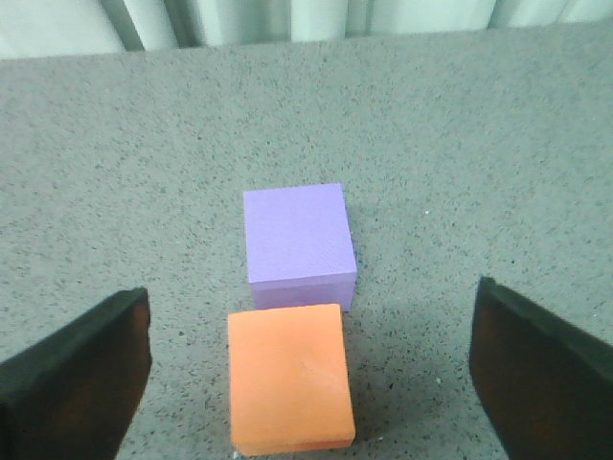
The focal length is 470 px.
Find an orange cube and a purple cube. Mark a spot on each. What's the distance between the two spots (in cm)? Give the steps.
Orange cube: at (290, 398), depth ≈ 22.2 cm
Purple cube: at (301, 259), depth ≈ 26.1 cm
Difference in the image plane ≈ 6.1 cm
Depth difference = 26.1 - 22.2 = 3.9 cm
Straight-line distance = sqrt(difference in the image plane^2 + depth difference^2) = sqrt(6.1^2 + 3.9^2) = 7.2 cm
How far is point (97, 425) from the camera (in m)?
0.080
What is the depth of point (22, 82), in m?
0.425
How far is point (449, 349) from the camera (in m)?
0.292
